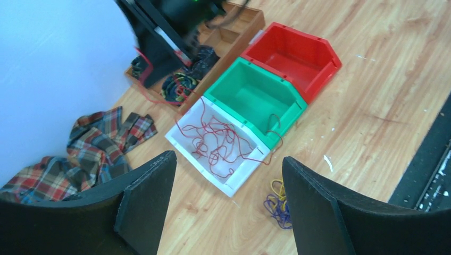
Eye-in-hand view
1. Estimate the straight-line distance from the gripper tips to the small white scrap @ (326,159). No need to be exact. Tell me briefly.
approx 35 centimeters
